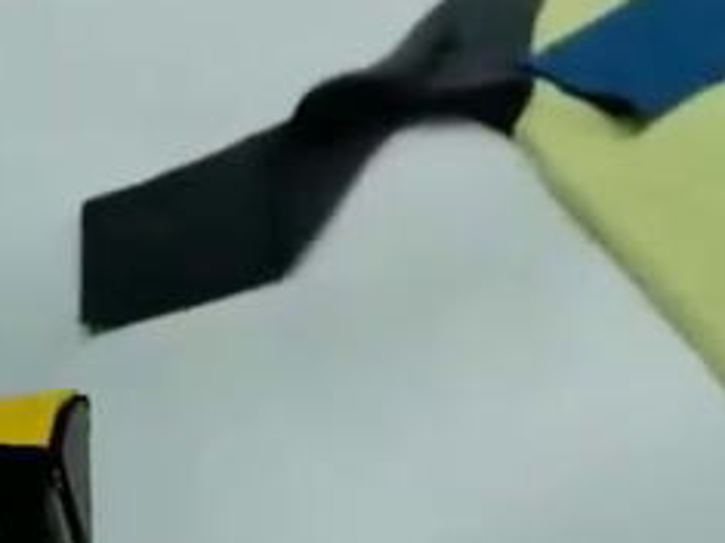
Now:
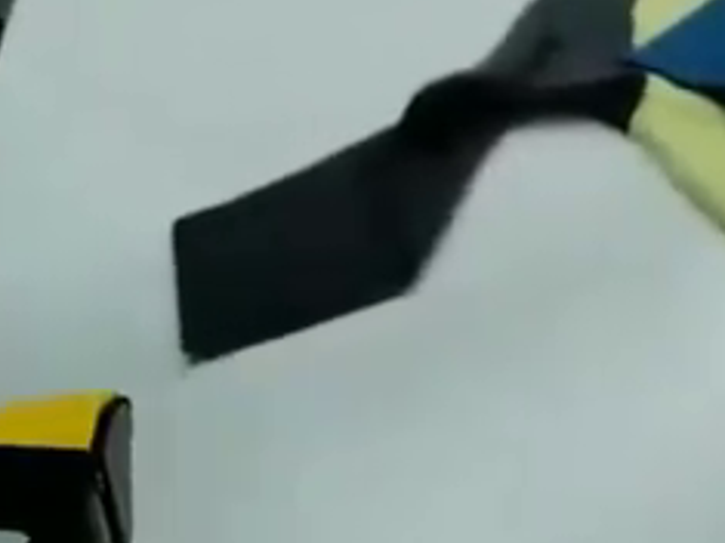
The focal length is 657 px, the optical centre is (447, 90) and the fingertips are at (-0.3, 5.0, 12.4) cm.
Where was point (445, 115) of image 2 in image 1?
[336, 113]
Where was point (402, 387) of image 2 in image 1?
[277, 367]
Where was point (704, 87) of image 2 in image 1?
[593, 96]
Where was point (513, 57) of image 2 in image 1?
[409, 58]
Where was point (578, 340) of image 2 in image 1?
[442, 335]
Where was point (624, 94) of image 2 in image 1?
[512, 98]
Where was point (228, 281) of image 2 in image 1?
[129, 261]
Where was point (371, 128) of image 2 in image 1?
[268, 121]
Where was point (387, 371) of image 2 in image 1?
[264, 352]
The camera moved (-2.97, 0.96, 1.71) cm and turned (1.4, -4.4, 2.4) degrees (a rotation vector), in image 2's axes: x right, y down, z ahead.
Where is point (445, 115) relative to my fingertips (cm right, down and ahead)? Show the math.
Same point in image 1: (336, 113)
Lens distortion: small
Corrected for the turn = (336, 113) rotated by (-1.4, 4.4, -2.4) degrees = (389, 132)
Parallax in x = 389 - 445 = -56 px
Pixels from centre = 389 - 447 = -58 px
Depth = (focal length · move right - pixels from centre · move ahead) / parallax = (657 · (-2.97) - (-58) · 1.71) / (-56) = (-1951.29 - (-99.18)) / (-56) = -1852.11 / (-56) = 33.1 cm
Right of the camera = (x - centre x) · depth / focal length = (445 - 447) · 33.1 / 657 = -0.1 cm
Down from the camera = (y - centre y) · depth / focal length = (115 - 90) · 33.1 / 657 = 1.3 cm
From the fingertips = (right, down, depth) - fingertips = (-0.1, 1.3, 33.1) - (-0.3, 5.0, 12.4) = (0.2, -3.7, 20.7) cm
Between the fingers? no
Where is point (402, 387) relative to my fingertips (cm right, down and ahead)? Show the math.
Same point in image 1: (277, 367)
Lens distortion: too large to triangulate
Depth by eye ≈ 23.4 cm
Right of the camera ≈ -1.7 cm
Down from the camera ≈ 11.4 cm
From the fingertips = (right, down, depth) - fingertips = (-1.7, 11.4, 23.4) - (-0.3, 5.0, 12.4) = (-1.4, 6.4, 11.0) cm
Between the fingers? no
